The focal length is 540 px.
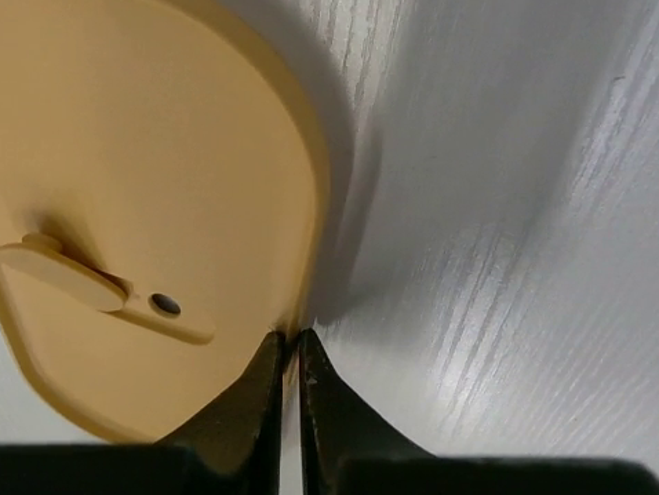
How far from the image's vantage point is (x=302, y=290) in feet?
0.430

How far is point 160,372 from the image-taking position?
0.588 ft

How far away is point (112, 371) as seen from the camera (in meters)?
0.188

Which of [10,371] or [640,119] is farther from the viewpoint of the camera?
[10,371]

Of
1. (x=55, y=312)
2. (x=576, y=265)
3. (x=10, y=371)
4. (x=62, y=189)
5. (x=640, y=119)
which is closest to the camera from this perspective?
(x=640, y=119)

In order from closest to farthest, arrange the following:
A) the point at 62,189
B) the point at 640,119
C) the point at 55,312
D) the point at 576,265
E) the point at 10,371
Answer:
the point at 640,119, the point at 576,265, the point at 62,189, the point at 55,312, the point at 10,371

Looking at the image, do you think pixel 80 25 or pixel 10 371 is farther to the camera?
pixel 10 371

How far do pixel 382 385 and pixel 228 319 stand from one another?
0.049 metres

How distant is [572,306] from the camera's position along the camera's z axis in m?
0.119

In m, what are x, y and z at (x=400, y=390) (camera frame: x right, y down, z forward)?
(0.020, 0.042, 0.156)

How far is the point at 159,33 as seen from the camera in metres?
0.101

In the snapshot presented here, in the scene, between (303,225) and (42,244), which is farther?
(42,244)

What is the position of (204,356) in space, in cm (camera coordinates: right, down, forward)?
(-3.9, 3.4, 16.5)

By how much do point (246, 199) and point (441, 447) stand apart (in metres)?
0.103

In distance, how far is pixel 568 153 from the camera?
98 mm

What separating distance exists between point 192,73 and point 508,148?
0.061 meters

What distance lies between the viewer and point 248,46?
3.88 inches

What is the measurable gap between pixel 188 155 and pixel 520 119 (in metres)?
0.067

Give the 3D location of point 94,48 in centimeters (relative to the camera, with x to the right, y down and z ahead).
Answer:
(-4.7, -4.0, 10.7)

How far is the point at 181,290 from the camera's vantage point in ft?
0.484

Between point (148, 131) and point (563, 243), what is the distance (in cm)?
9.0

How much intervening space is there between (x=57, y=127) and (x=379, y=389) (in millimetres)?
111

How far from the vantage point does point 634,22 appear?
83mm
